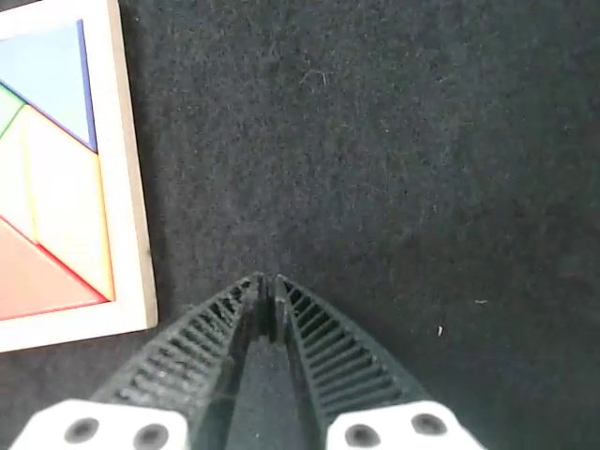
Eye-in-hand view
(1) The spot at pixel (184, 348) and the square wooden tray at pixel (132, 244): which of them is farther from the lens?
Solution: My answer is the square wooden tray at pixel (132, 244).
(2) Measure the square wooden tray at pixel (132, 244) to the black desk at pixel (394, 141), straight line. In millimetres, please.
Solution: 93 millimetres
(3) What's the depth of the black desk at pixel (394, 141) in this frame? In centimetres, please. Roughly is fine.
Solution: 14 centimetres.
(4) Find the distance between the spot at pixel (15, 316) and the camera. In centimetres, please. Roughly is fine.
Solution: About 15 centimetres from the camera.
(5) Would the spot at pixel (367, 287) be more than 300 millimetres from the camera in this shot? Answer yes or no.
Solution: No
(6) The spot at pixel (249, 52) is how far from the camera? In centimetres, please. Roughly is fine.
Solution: 14 centimetres or so.
